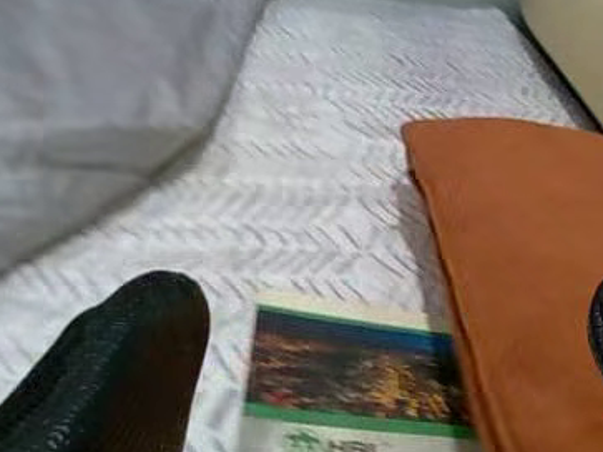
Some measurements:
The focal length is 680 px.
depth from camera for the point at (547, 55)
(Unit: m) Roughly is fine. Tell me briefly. The point at (547, 55) sits 0.93 m from the camera.
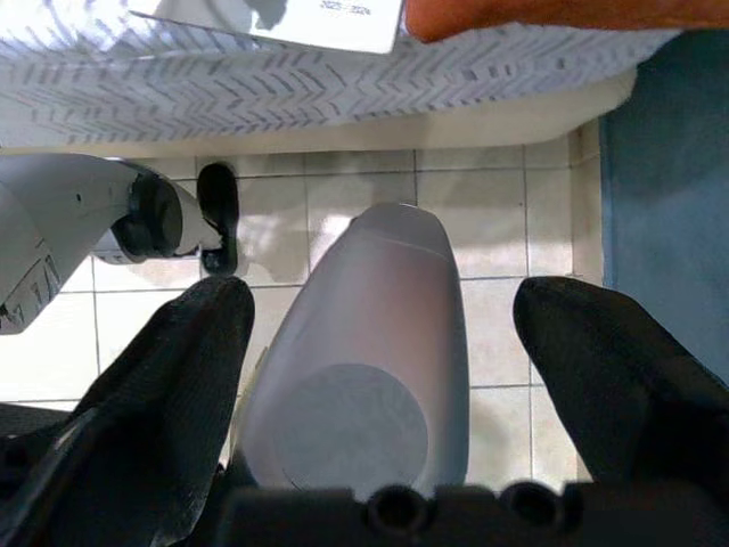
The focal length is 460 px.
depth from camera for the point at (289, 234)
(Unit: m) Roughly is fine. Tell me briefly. The point at (289, 234) sits 0.73 m from the camera.
